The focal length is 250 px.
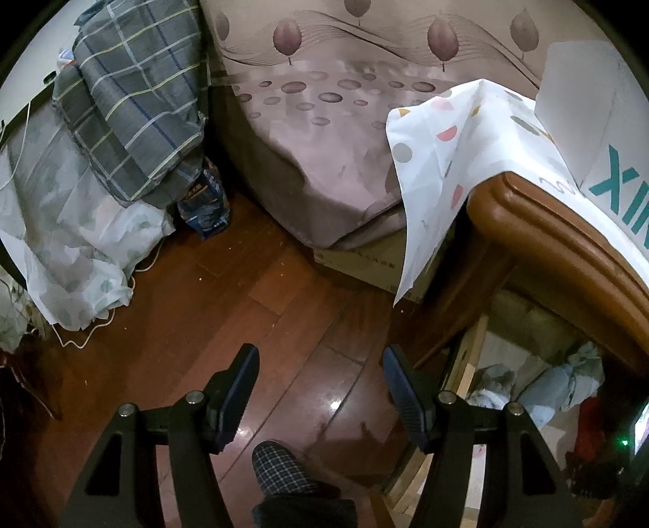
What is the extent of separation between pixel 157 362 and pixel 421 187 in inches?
29.31

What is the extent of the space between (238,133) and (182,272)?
451mm

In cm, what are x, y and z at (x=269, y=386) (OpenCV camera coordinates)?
(-11.7, 24.1, 51.7)

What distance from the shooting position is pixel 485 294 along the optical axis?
173 millimetres

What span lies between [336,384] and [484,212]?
0.487 m

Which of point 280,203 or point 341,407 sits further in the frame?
point 280,203

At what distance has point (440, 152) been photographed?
0.312m

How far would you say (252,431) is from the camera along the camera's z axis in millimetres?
464

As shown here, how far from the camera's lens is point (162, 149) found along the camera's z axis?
45.8cm

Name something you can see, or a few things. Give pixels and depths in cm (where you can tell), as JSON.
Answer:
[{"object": "dotted white cloth", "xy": [446, 134], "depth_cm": 30.0}, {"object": "plaid cloth", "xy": [134, 94]}, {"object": "drawer", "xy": [466, 365], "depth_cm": 19.2}, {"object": "mauve patterned sheet", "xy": [324, 121], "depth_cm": 41.8}]

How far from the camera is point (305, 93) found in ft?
1.282

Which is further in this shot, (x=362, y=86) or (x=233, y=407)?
(x=362, y=86)

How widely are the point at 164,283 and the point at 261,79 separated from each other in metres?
0.647

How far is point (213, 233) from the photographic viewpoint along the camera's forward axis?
0.765m

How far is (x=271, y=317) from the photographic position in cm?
60.6

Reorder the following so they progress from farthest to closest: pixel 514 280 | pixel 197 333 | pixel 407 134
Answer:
pixel 197 333
pixel 407 134
pixel 514 280

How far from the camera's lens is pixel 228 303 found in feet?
2.087

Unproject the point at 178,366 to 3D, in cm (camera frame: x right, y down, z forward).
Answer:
(-37.7, 22.9, 55.3)
